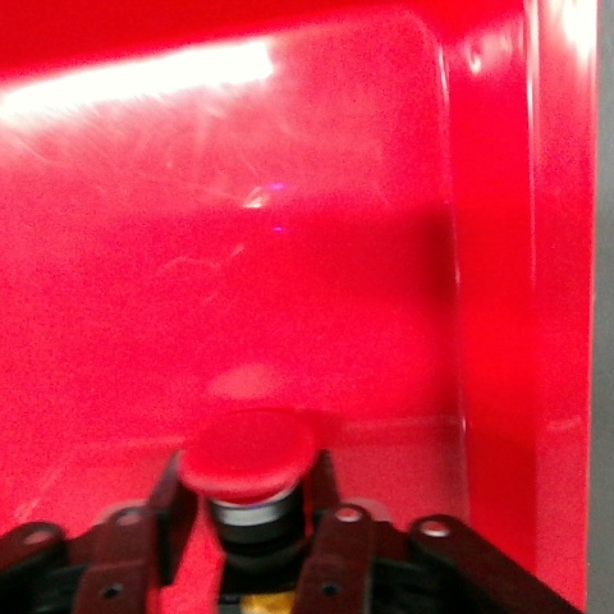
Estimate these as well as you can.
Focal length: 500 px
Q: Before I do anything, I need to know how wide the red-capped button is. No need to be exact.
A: roughly 0.03 m
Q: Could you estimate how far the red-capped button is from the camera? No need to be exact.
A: roughly 0.13 m
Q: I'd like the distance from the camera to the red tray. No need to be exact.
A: roughly 0.15 m
